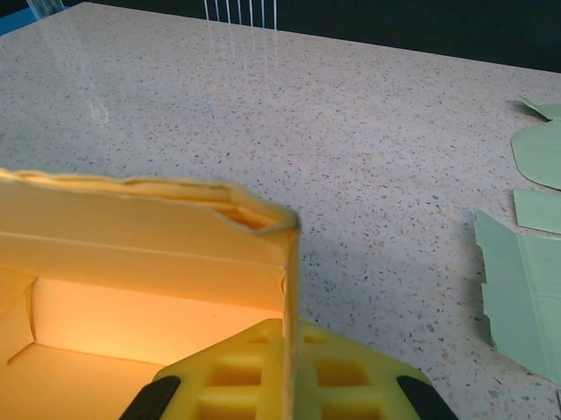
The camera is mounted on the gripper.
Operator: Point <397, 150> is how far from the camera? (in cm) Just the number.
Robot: 29
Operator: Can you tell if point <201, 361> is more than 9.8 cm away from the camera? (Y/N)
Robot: N
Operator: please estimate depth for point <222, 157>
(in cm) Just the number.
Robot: 29
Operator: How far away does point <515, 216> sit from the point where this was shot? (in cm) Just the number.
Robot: 24
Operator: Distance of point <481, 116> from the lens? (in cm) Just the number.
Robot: 33
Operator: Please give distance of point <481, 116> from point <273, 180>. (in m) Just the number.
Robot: 0.22
